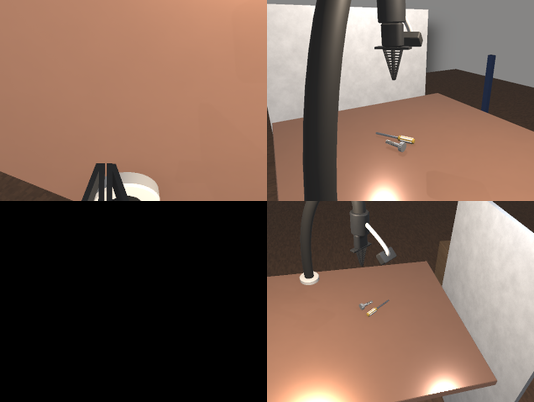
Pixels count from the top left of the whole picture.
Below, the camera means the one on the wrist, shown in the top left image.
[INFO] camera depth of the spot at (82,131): 43 cm
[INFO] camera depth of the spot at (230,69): 38 cm
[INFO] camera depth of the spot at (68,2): 32 cm
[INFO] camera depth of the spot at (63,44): 35 cm
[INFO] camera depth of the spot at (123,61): 37 cm
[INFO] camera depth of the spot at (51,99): 39 cm
